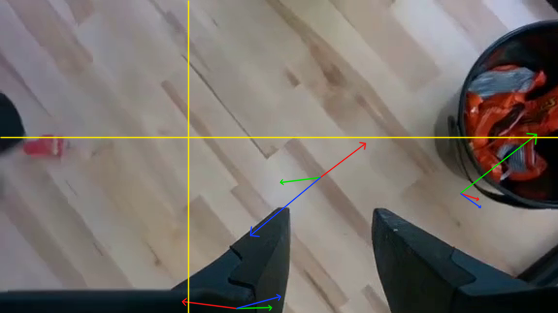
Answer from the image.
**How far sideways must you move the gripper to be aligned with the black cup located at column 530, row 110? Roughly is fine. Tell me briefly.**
Estimate: 204 millimeters right.

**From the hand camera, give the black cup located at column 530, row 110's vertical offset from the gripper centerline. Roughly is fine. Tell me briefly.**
Shift 6 millimeters up to line up.

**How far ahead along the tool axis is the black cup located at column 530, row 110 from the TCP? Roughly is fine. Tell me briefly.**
Approx. 210 millimeters.

